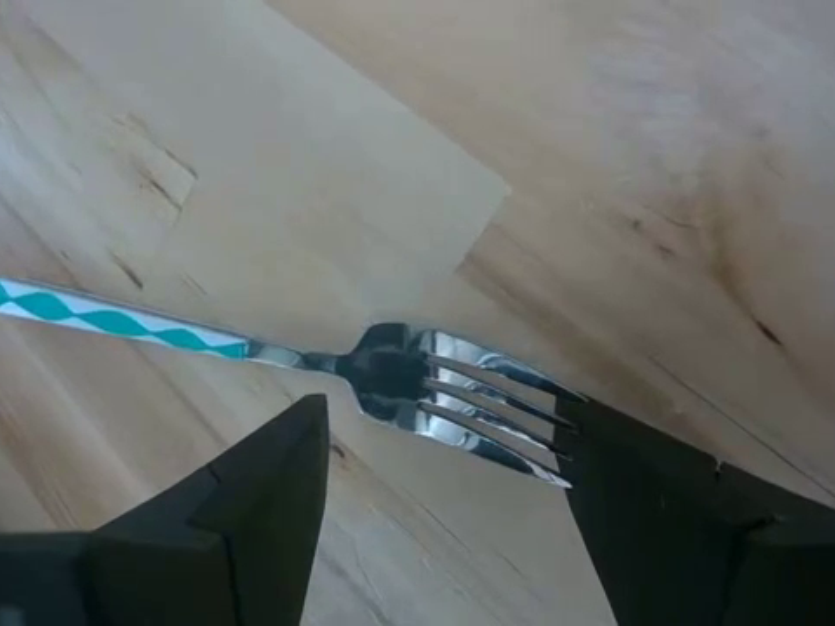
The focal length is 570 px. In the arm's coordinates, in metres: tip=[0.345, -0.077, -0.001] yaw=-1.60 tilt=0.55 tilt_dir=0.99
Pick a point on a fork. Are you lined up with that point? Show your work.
Fork: pixel (440, 388)
Spot straight below the gripper: (461, 401)
Offset right in the picture ≈ -0.005 m
Offset up in the picture ≈ 0.002 m
Picture right, in the arm's axes = (cos(yaw), sin(yaw)) = (cos(-1.60), sin(-1.60)) = (-0.029, -1.000)
Picture up, in the arm's axes = (-sin(yaw), cos(yaw)) = (1.000, -0.029)
Move = offset right · picture right + offset up · picture up = -0.005 · (-0.029, -1.000) + 0.002 · (1.000, -0.029) = (0.002, 0.005) m
New position = tip + move = (0.345, -0.077) + (0.002, 0.005) = (0.347, -0.072) m
Distance to move = √(0.002² + 0.005²) = 0.005 m
Lined up (within 0.02 m)? 0.005 < 0.02, so yes
